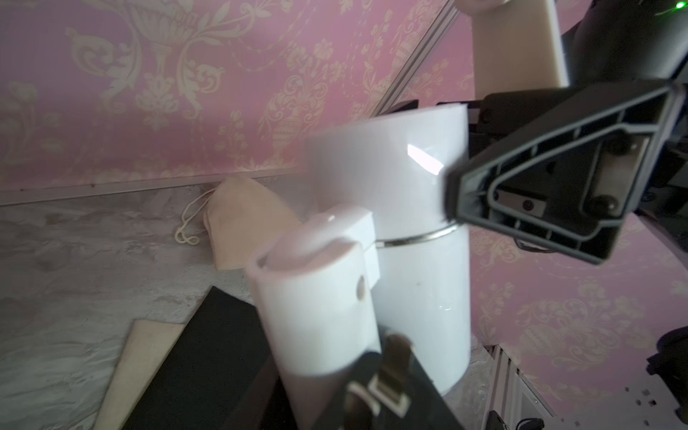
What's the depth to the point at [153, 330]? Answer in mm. approximately 315 millimetres
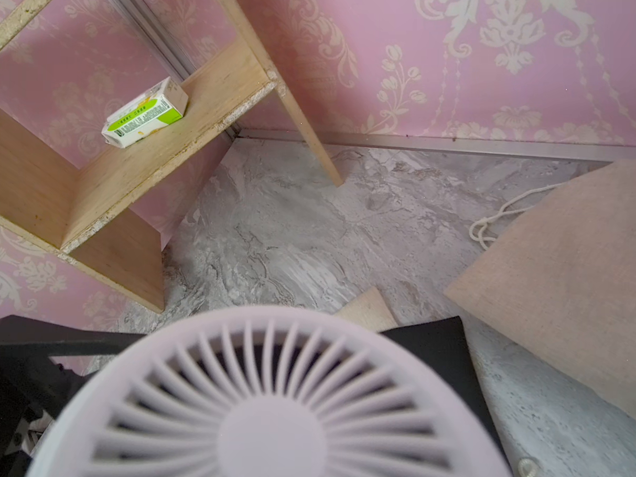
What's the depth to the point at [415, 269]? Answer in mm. approximately 468 millimetres
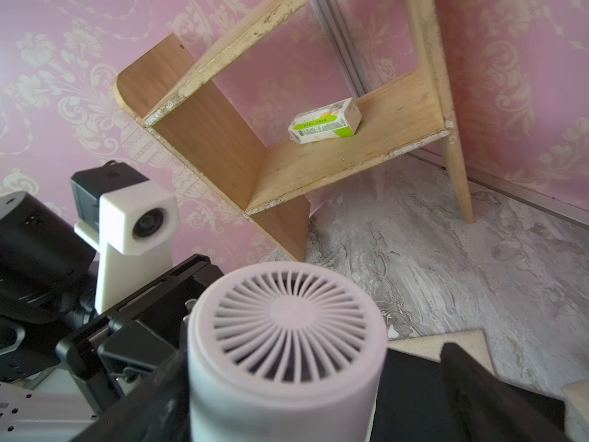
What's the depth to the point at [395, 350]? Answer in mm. approximately 400 millimetres
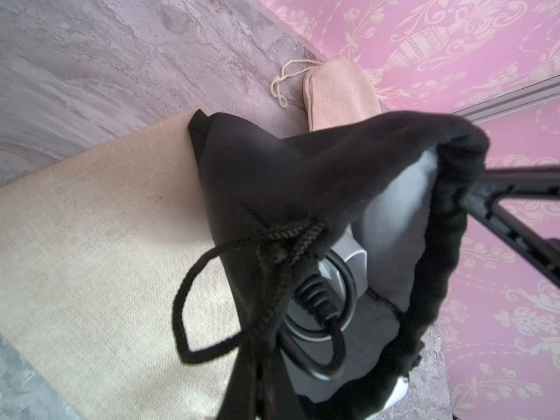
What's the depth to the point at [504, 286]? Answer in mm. approximately 620 millimetres
